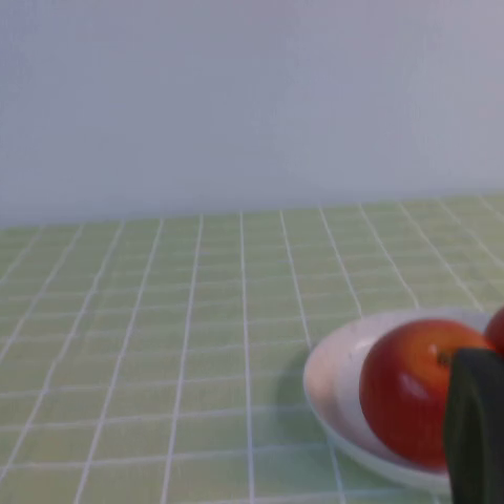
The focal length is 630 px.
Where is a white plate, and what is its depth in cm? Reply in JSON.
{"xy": [334, 364], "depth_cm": 44.5}
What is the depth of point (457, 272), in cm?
58.4
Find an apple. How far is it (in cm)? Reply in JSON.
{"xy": [403, 383], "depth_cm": 32.2}
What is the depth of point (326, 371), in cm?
43.5
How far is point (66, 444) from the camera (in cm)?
39.7
